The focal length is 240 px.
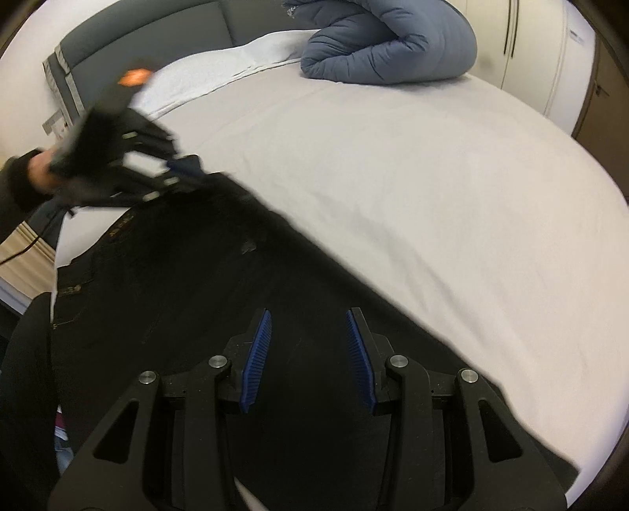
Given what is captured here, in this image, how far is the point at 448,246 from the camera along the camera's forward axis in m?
0.262

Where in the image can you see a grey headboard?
(138, 43)

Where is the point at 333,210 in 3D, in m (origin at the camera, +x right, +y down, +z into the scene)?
(0.025, -0.060, 0.307)

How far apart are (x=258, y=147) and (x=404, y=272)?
0.329m

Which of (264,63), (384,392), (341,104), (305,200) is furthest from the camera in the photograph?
(264,63)

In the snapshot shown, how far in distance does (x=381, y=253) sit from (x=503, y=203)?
232 mm

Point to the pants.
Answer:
(197, 295)

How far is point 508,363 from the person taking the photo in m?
0.178

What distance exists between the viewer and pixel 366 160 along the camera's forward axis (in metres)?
0.358

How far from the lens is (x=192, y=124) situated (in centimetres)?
52.3

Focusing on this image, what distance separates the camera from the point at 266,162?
378 mm

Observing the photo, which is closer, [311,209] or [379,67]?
[311,209]

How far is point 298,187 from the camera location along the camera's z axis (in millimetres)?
337

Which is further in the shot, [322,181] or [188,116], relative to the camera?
[188,116]

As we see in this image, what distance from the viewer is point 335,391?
0.187m

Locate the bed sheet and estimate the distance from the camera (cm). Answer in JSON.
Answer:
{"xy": [393, 177], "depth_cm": 33.2}

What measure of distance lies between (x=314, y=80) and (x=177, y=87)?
1.650 feet

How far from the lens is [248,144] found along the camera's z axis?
41.7 centimetres

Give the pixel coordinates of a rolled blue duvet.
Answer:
(393,47)

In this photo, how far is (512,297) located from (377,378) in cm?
25.0

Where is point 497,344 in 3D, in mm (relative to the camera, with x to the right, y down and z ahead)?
(191, 90, 192)
